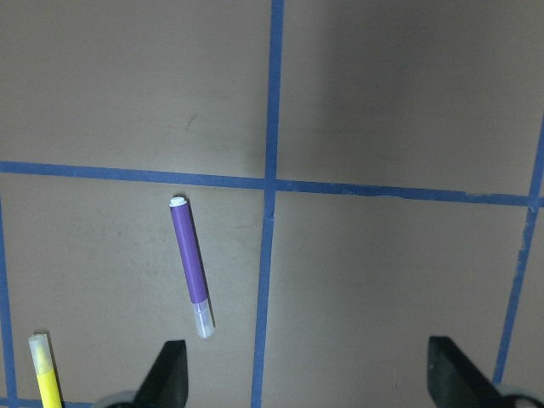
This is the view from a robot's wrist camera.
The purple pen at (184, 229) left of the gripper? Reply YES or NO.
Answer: YES
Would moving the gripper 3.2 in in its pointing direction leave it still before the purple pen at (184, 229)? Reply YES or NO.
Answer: YES
